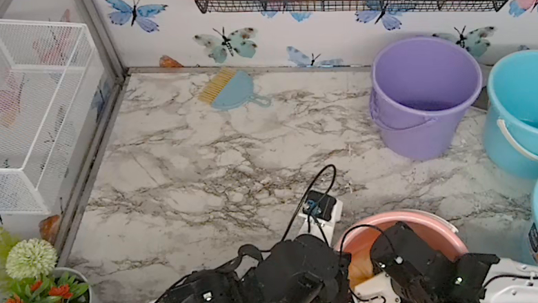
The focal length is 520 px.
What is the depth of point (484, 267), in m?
0.62
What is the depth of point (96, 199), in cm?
101.1
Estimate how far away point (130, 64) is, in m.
1.26
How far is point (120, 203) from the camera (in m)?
1.01
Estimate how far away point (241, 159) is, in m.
1.07
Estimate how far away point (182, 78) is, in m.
1.23
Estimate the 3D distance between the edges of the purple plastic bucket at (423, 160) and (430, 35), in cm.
25.7
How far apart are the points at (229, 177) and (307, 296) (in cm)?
55.1
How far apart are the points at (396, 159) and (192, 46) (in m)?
0.55
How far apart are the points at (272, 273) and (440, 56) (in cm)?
62.5
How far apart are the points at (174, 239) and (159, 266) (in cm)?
5.5
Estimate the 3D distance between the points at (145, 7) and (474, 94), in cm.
72.5
